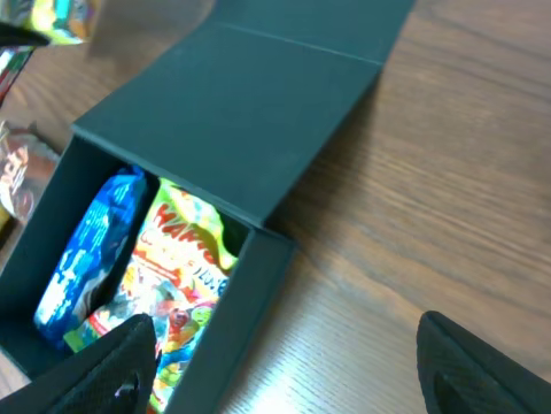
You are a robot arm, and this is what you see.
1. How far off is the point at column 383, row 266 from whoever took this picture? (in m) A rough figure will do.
approximately 0.28 meters
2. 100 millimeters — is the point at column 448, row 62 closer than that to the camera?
no
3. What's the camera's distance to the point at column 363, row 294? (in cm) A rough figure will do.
approximately 28 centimeters
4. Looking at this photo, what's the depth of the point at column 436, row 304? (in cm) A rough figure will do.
approximately 26 centimeters
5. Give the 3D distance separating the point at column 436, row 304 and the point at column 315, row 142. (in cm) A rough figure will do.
approximately 14 centimeters
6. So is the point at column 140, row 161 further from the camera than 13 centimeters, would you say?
yes
